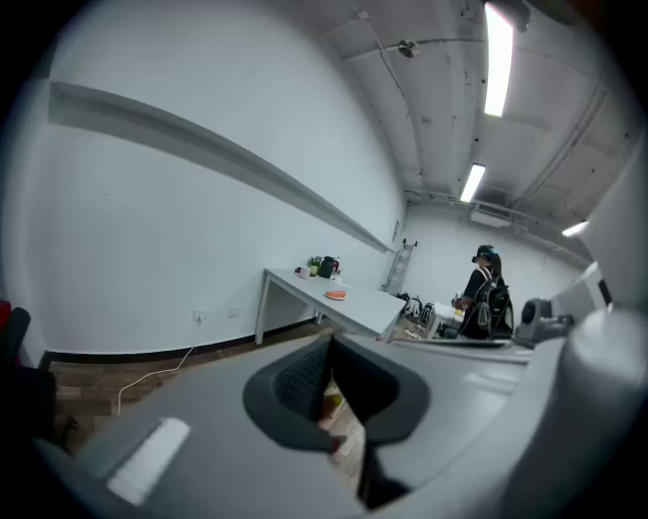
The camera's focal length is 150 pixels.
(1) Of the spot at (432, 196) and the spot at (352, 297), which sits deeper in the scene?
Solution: the spot at (432, 196)
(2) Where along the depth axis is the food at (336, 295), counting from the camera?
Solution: 0.98 m
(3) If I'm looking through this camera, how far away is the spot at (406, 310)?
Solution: 3.43 m
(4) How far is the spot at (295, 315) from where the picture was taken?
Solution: 1.64 m
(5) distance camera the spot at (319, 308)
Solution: 0.87 m
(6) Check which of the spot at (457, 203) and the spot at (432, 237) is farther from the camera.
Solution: the spot at (432, 237)
